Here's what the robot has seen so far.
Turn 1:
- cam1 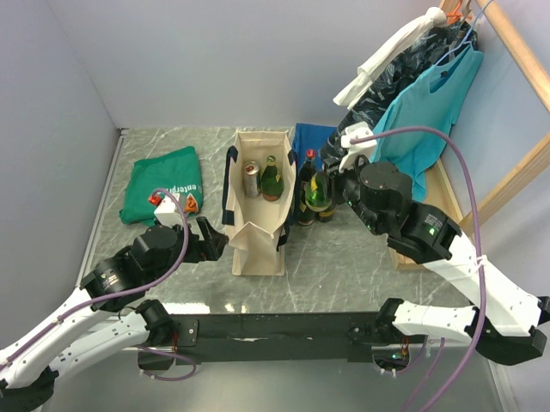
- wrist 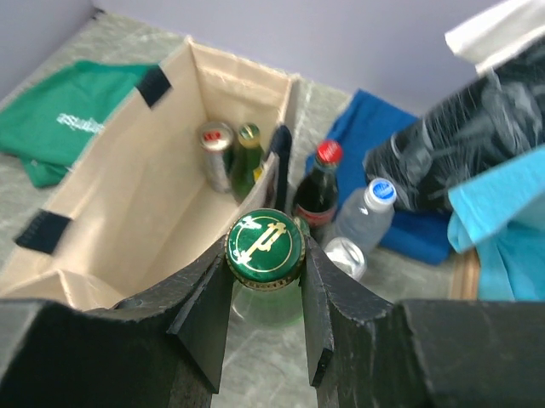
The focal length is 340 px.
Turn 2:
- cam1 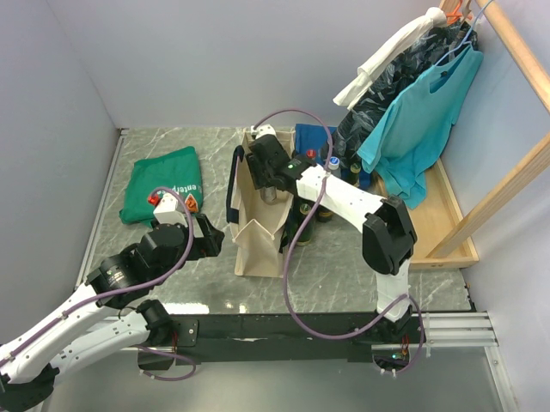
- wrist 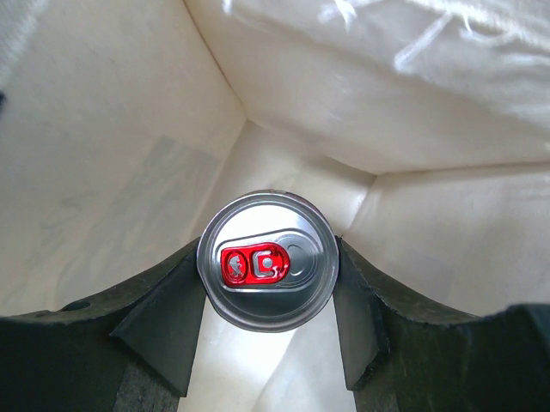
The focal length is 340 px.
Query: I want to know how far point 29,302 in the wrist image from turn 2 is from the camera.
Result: 11.5 cm
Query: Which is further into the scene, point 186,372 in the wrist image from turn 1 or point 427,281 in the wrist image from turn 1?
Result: point 427,281 in the wrist image from turn 1
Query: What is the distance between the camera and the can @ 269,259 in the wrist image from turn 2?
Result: 12.1 cm
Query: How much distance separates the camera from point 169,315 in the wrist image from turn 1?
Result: 6.7 cm
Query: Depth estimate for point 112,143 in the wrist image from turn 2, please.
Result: 10.2 cm
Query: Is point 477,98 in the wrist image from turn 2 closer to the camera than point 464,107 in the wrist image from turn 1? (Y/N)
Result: Y
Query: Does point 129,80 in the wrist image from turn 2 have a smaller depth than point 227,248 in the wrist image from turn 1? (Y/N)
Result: Y
